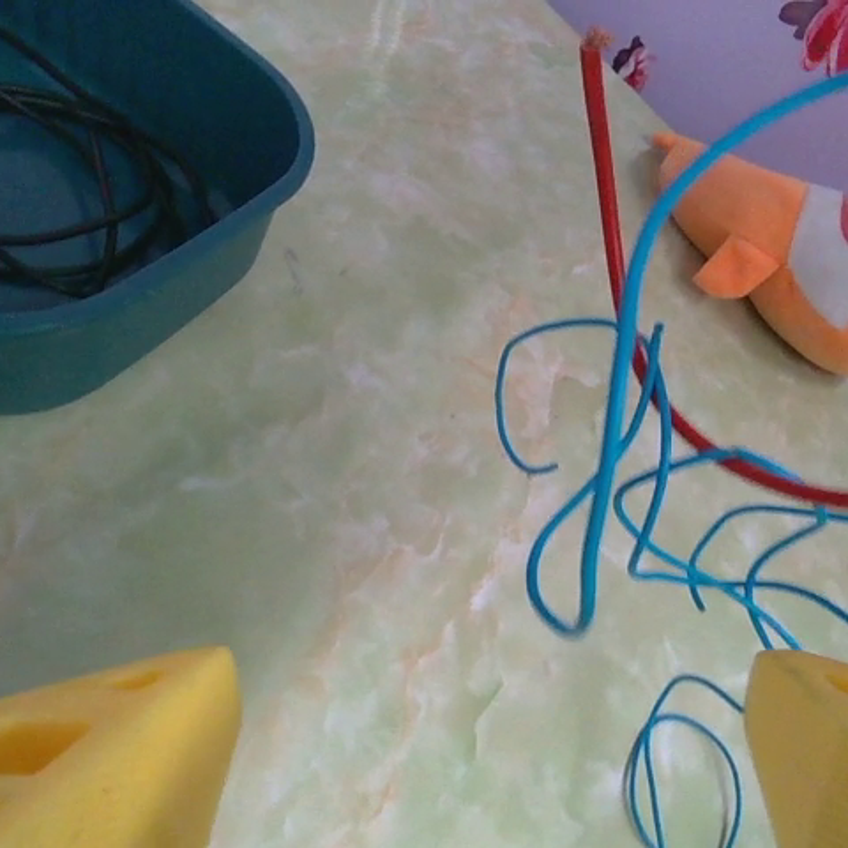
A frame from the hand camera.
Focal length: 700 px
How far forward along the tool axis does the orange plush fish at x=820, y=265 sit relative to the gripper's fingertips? 0.31 meters
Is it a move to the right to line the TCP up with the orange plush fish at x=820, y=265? yes
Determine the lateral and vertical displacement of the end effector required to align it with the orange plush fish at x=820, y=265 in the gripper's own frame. right 0.18 meters, down 0.04 meters
